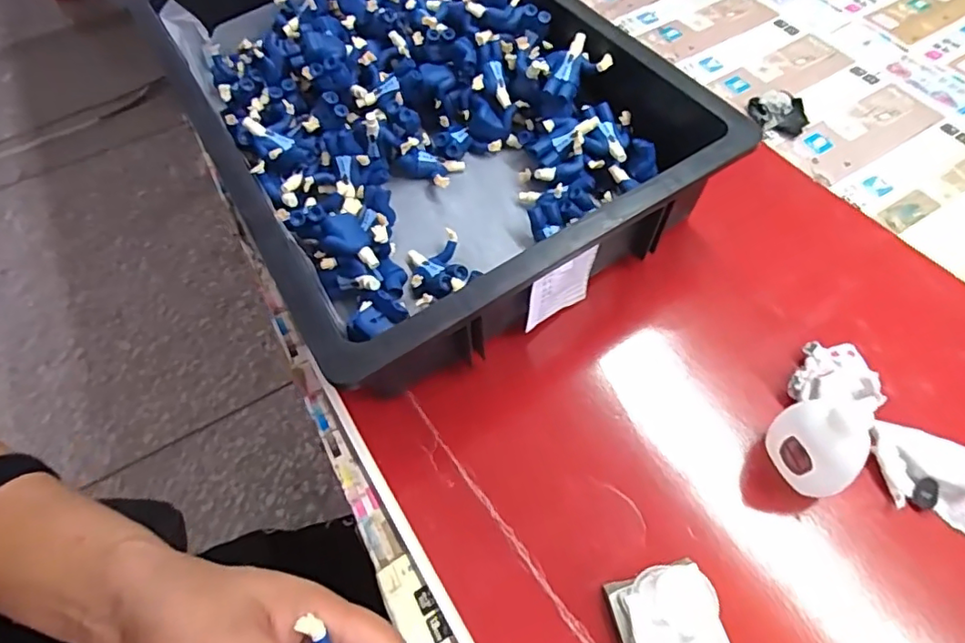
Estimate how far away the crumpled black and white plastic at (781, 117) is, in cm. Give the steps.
Edges: (747, 113), (806, 113)
Actual size ~ 5.3 cm
Size in pixels = 806 - 747 = 59 px
Focal length ~ 570 px
Distance = focal length * actual size / size in pixels = 570 * 5.3 / 59 = 51.2 cm
